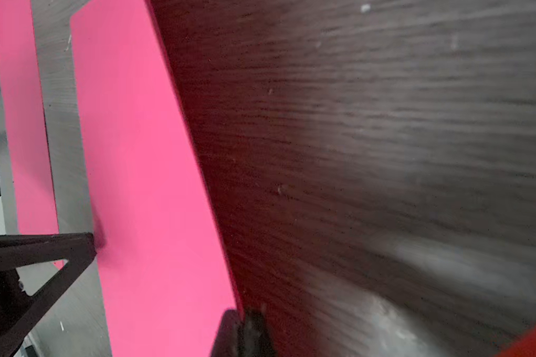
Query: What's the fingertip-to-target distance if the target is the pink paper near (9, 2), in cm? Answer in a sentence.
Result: From the end effector fingertips to the pink paper near (9, 2) it is 42.7 centimetres.
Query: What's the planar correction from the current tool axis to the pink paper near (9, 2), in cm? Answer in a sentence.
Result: To center the pink paper near (9, 2) on the tool axis, the gripper moves 26.6 centimetres left and 3.1 centimetres up.
